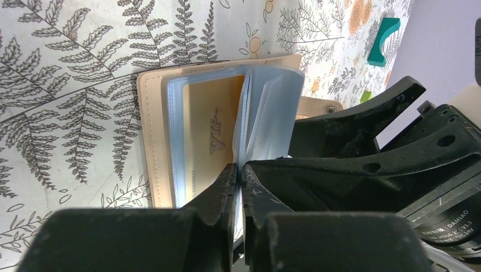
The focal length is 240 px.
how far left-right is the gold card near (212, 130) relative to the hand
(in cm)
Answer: left by 1.6cm
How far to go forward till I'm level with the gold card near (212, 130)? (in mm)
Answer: 24mm
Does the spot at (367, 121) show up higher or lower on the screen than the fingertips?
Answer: higher
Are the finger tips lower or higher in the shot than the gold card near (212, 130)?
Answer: lower
